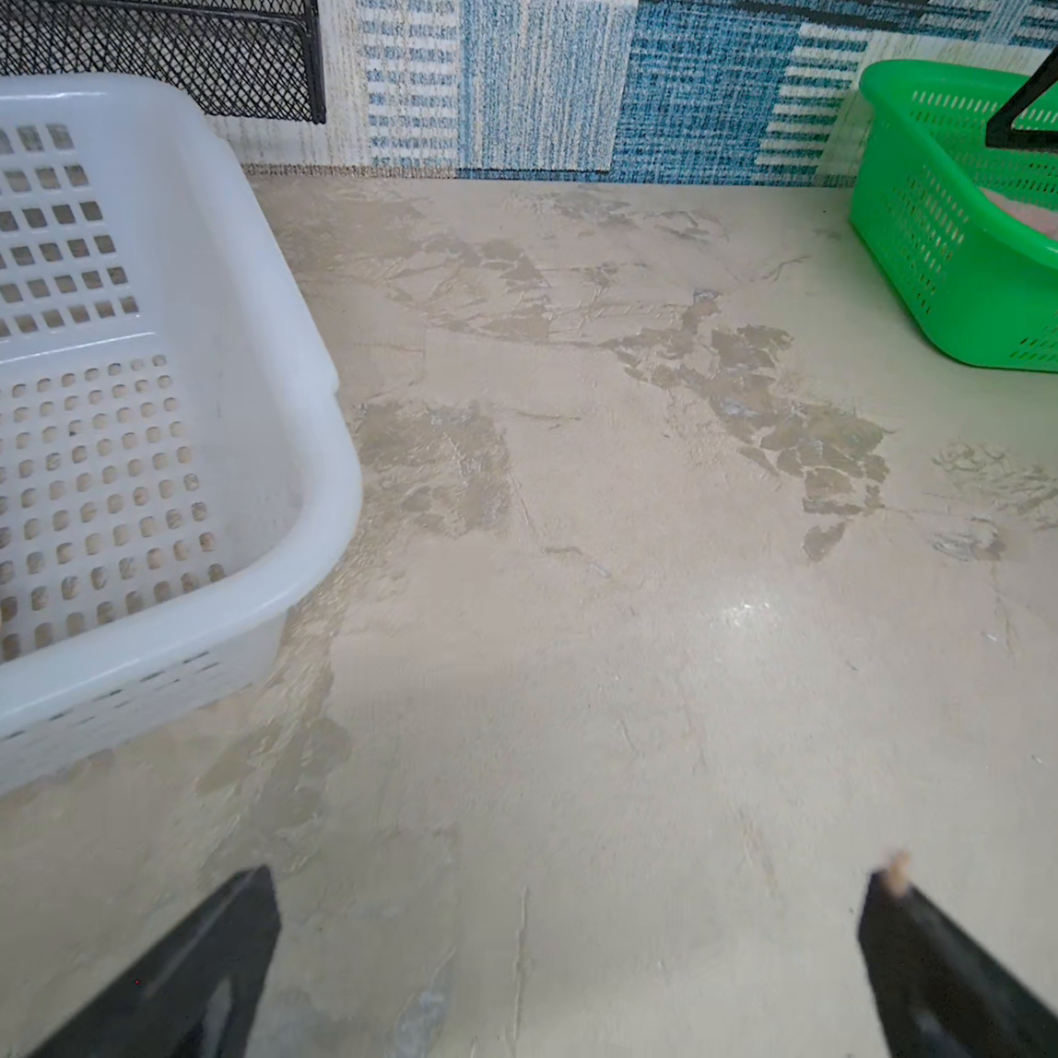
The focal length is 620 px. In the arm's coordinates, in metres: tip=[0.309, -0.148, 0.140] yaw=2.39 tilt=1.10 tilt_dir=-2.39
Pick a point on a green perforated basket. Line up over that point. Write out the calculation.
Green perforated basket: at (1012, 299)
Where the gripper would land: (504, 912)
Gap right in the image: about 0.283 m
Gap up in the image: about 0.285 m
Image right, in the arm's axes = (cos(yaw), sin(yaw)) = (cos(2.39), sin(2.39)) = (-0.731, 0.683)
Image up, in the arm's axes = (-sin(yaw), cos(yaw)) = (-0.683, -0.731)
Move = gap right * image right + gap up * image up = 0.283 * (-0.731, 0.683) + 0.285 * (-0.683, -0.731) = (-0.402, -0.015) m
Target = tip + move = (0.309, -0.148) + (-0.402, -0.015) = (-0.093, -0.163) m
Length of the move = sqrt((-0.402)^2 + (-0.015)^2) = 0.402 m
Lined up before moving (within 0.02 m)? 0.402 >= 0.02, so no
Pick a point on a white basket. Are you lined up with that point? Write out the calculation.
White basket: at (23, 234)
Where the gripper would land: (504, 912)
Gap right in the image: about -0.224 m
Gap up in the image: about 0.228 m
Image right, in the arm's axes = (cos(yaw), sin(yaw)) = (cos(2.39), sin(2.39)) = (-0.731, 0.683)
Image up, in the arm's axes = (-sin(yaw), cos(yaw)) = (-0.683, -0.731)
Move = gap right * image right + gap up * image up = -0.224 * (-0.731, 0.683) + 0.228 * (-0.683, -0.731) = (0.008, -0.320) m
Target = tip + move = (0.309, -0.148) + (0.008, -0.320) = (0.317, -0.468) m
Length of the move = sqrt(0.008^2 + (-0.320)^2) = 0.320 m
Lined up (within 0.02 m)? 0.320 >= 0.02, so no
